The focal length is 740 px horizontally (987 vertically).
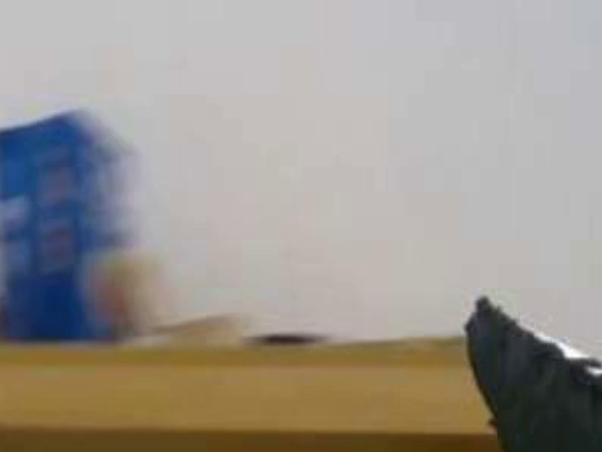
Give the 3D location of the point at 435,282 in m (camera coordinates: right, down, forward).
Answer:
(0.269, 0.092, 1.618)

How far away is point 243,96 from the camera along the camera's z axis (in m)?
1.643

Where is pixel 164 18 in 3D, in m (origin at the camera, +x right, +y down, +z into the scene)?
(-0.303, -0.343, 1.655)

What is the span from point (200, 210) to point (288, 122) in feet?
0.765

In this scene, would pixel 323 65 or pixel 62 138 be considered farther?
pixel 323 65

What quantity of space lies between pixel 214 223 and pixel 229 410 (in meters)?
0.485

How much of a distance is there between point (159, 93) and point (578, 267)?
904 mm

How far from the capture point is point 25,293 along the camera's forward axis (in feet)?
4.085

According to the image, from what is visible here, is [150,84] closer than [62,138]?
No

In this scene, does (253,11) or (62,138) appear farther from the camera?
(253,11)

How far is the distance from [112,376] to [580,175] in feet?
3.342

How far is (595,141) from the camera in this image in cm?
168.9

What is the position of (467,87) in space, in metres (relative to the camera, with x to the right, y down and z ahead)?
(0.333, -0.210, 1.682)

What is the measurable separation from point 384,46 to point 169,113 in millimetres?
466

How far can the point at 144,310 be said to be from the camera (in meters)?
1.350

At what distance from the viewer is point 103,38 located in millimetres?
1640

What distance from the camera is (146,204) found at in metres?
1.594

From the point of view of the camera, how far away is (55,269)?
1243 mm

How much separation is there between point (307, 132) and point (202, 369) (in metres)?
0.577

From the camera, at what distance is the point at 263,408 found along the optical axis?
1183mm

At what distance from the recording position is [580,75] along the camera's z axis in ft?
5.596
